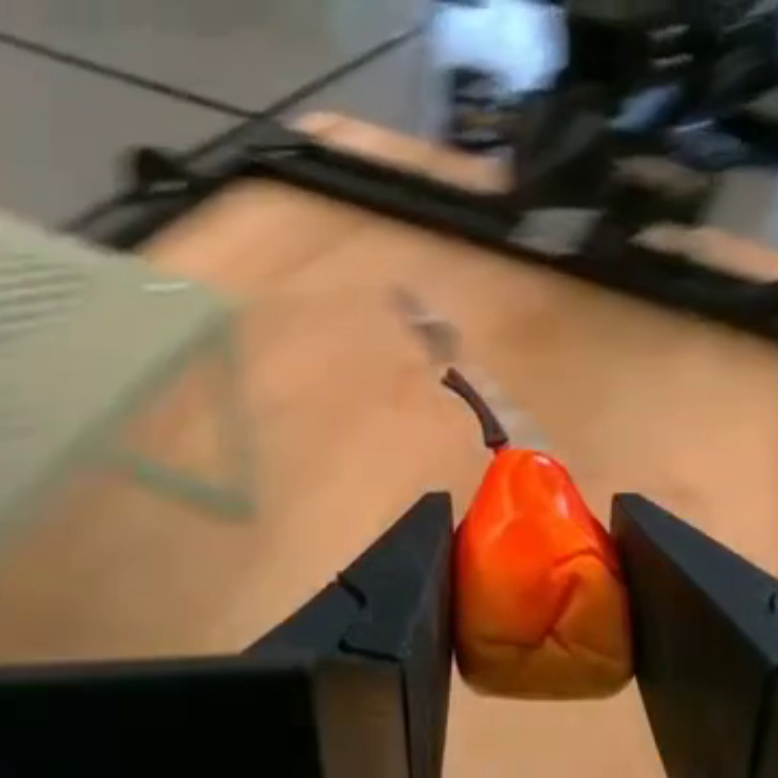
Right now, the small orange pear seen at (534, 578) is 2.0 cm from the gripper tips.
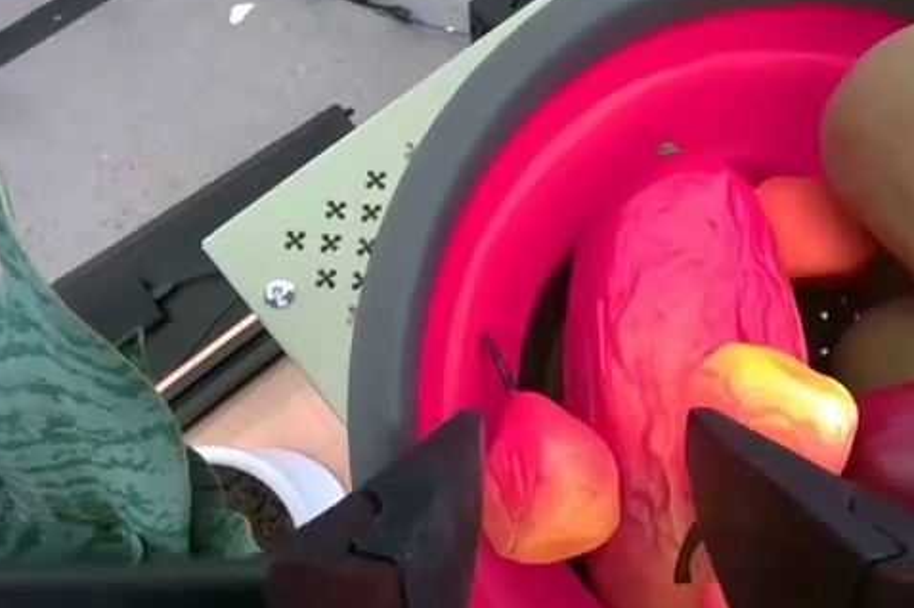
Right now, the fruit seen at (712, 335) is 4.2 cm from the gripper tips.
